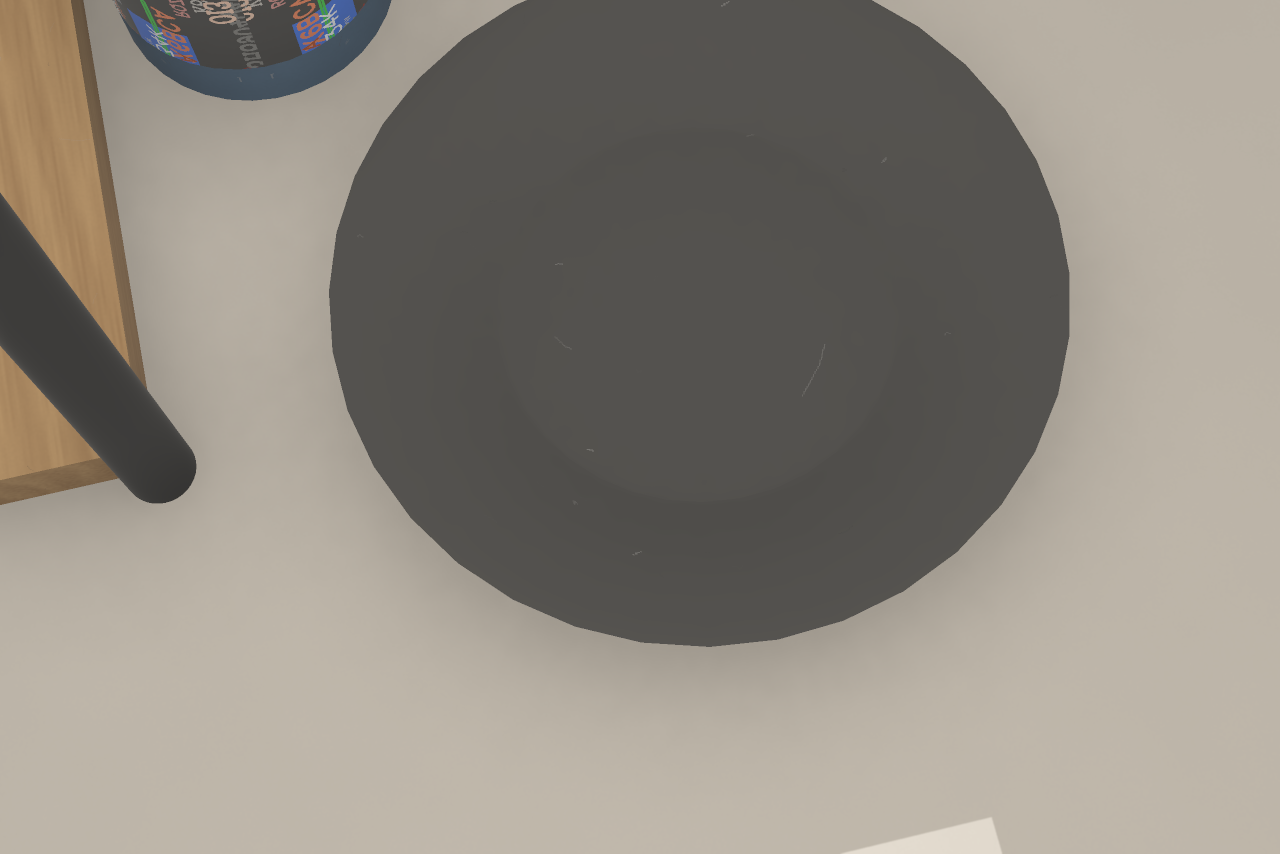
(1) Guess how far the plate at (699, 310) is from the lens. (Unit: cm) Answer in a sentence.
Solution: Along the camera's viewing axis, the plate at (699, 310) is 43.7 centimetres out.
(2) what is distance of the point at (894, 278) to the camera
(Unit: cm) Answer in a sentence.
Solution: The estimated depth of the point at (894, 278) from the camera is 43.9 centimetres.
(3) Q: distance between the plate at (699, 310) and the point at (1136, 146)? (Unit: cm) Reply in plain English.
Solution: Straight-line distance, the plate at (699, 310) to the point at (1136, 146): 10.9 centimetres.
